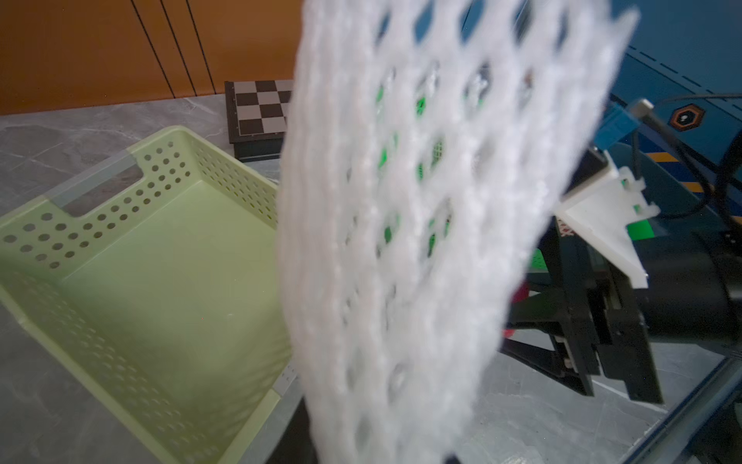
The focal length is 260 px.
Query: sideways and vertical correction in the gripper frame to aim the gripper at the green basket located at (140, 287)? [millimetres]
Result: You'd move 251 millimetres to the left and 100 millimetres down.
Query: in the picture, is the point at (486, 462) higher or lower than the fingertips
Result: The point at (486, 462) is lower in the picture.
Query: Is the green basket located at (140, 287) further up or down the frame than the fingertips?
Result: The green basket located at (140, 287) is further up in the frame.
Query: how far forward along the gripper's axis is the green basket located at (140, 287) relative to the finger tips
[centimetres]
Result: Around 17.1 centimetres forward.
